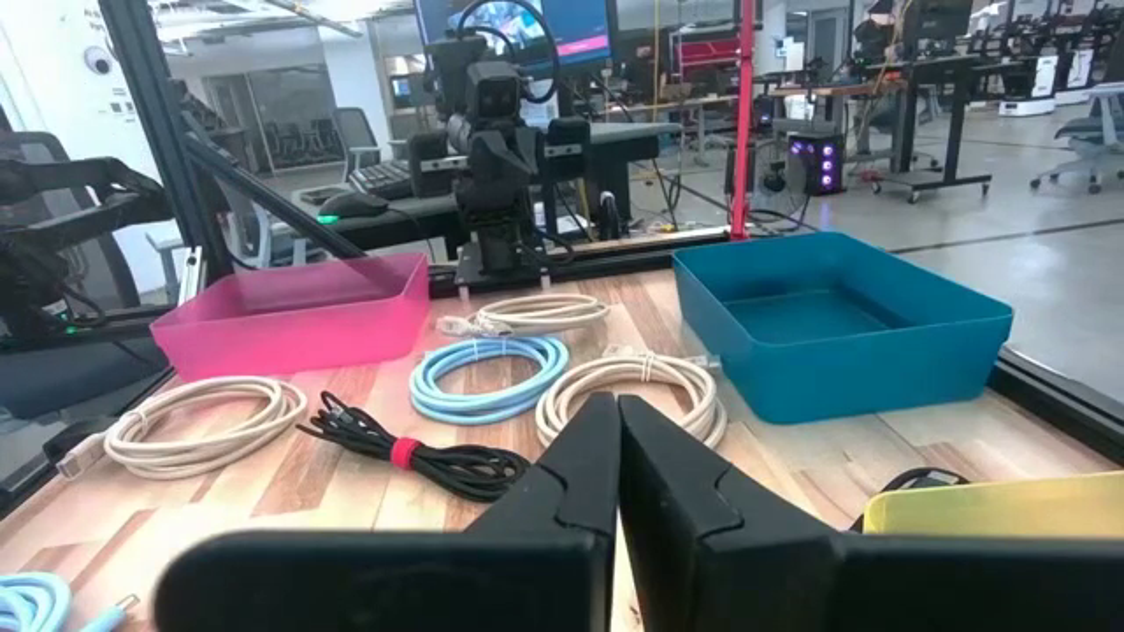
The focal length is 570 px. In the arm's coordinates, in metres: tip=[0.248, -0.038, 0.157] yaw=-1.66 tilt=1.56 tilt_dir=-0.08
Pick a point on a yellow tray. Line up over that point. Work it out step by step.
Yellow tray: pixel (1066, 508)
Spot straight below the gripper: below the picture
Gap right in the picture ≈ 0.196 m
Gap up in the picture ≈ 0.104 m
Picture right, in the arm's axes = (cos(yaw), sin(yaw)) = (cos(-1.66), sin(-1.66)) = (-0.089, -0.996)
Picture up, in the arm's axes = (-sin(yaw), cos(yaw)) = (0.996, -0.089)
Move = gap right · picture right + gap up · picture up = 0.196 · (-0.089, -0.996) + 0.104 · (0.996, -0.089) = (0.086, -0.204) m
New position = tip + move = (0.248, -0.038) + (0.086, -0.204) = (0.334, -0.242) m
Distance to move = √(0.086² + (-0.204)²) = 0.221 m
Lined up to begin with (within 0.02 m)? 0.221 ≥ 0.02, so no
